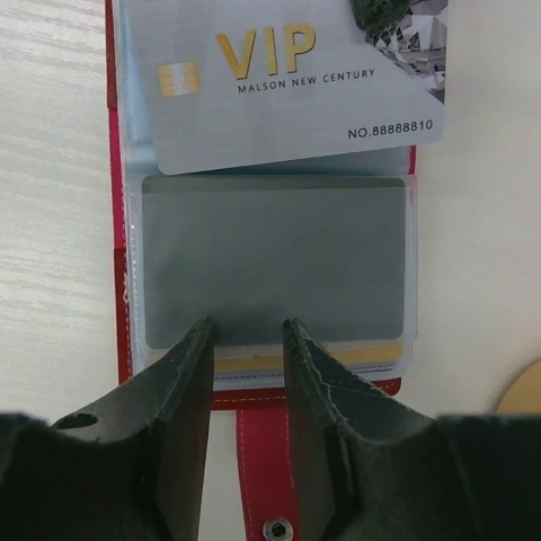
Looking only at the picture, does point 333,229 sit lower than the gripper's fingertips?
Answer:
no
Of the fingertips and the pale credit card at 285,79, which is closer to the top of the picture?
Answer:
the pale credit card at 285,79
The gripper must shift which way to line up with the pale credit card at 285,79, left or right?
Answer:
right
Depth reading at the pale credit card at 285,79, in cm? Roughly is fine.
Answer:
14
